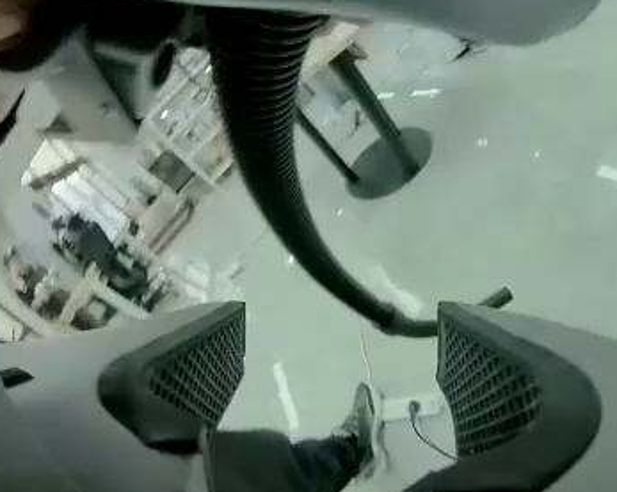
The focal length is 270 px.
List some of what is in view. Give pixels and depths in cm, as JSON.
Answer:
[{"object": "floor", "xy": [578, 167], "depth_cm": 65.5}]

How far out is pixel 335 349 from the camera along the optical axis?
1.059 metres

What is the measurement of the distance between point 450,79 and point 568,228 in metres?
1.483

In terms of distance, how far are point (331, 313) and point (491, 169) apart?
918 millimetres

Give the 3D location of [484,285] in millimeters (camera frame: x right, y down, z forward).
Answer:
(550, 149, 773)

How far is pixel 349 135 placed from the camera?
6.895 feet

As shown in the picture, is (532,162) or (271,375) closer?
(532,162)

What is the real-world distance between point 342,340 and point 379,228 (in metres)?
0.532

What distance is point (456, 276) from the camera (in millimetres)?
861

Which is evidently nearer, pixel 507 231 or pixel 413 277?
pixel 507 231

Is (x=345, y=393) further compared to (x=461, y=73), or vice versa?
(x=461, y=73)

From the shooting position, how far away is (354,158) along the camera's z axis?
180.0 cm

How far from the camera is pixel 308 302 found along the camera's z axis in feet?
4.317

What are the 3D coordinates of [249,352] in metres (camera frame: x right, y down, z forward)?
(-0.299, 0.550, 1.399)

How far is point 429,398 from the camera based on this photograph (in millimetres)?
700

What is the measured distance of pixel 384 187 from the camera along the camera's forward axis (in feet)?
4.569

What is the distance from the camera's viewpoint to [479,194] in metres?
0.944

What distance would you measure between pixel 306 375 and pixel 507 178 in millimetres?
1110
